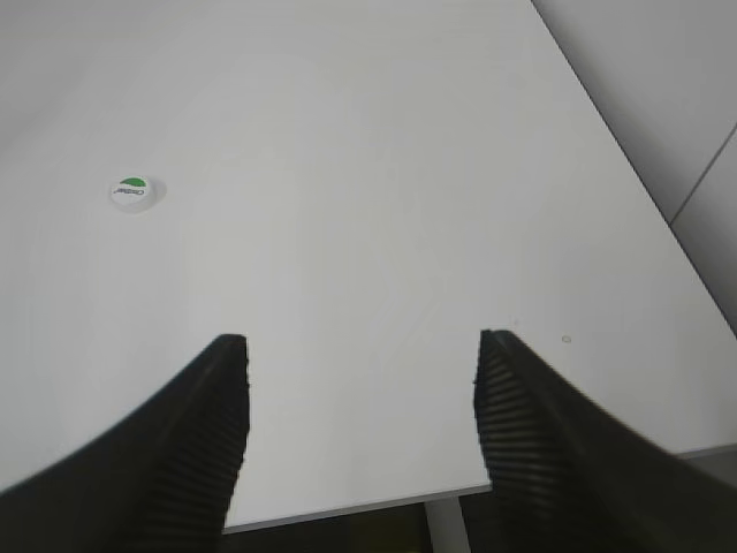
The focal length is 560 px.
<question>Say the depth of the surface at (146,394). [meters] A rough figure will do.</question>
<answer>0.36</answer>
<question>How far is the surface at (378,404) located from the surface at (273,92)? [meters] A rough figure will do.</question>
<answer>0.32</answer>
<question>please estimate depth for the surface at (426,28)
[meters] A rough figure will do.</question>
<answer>0.61</answer>
